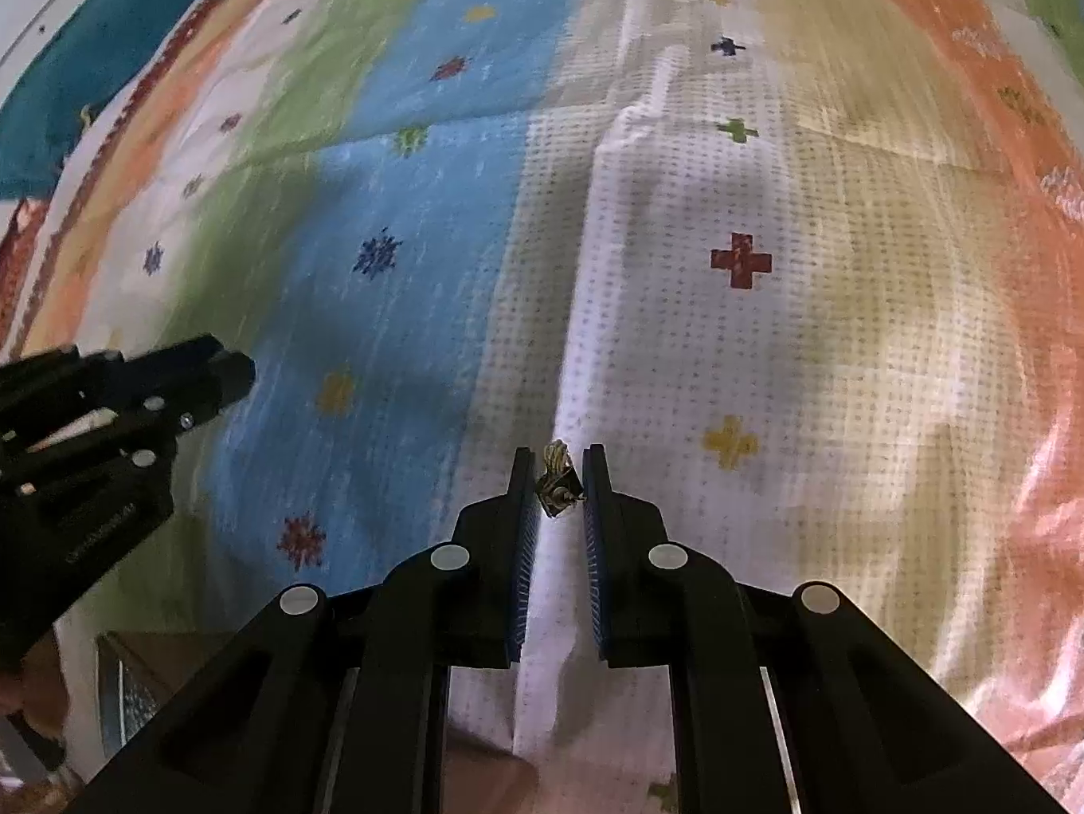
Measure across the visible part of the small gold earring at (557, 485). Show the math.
Actual span ~ 1.7 cm
Edges: (543, 449), (566, 509)
Apparent span = sqrt((566 - 543)**2 + (509 - 449)**2) = 64 px
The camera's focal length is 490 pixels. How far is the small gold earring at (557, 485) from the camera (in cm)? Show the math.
Depth = focal length * actual span / apparent span = 490 * 1.7 / 64 = 13.0 cm
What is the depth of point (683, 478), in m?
0.13
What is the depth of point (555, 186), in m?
0.17
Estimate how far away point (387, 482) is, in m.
0.15
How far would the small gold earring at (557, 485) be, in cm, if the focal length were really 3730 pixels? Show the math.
Depth = focal length * actual span / apparent span = 3730 * 1.7 / 64 = 99.1 cm
